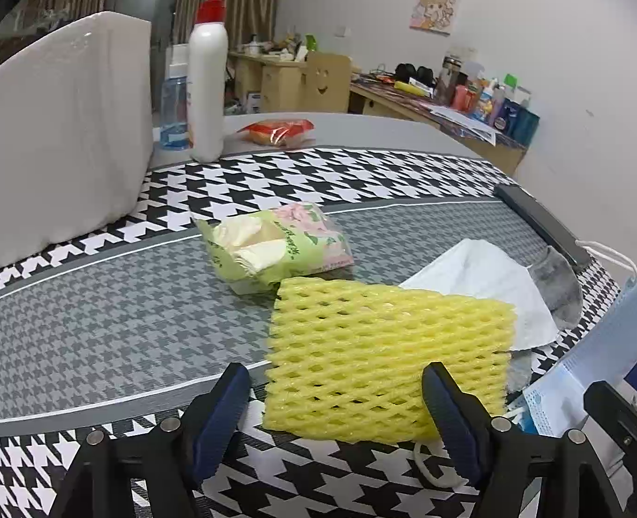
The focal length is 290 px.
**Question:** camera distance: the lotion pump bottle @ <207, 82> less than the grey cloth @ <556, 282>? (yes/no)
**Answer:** no

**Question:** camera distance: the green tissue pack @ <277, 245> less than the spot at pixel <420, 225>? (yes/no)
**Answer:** yes

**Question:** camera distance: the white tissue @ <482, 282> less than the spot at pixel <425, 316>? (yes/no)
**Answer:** no

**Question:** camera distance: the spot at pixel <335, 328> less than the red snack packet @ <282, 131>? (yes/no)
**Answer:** yes

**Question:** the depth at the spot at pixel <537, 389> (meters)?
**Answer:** 0.105

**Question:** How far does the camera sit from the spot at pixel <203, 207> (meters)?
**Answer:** 0.212

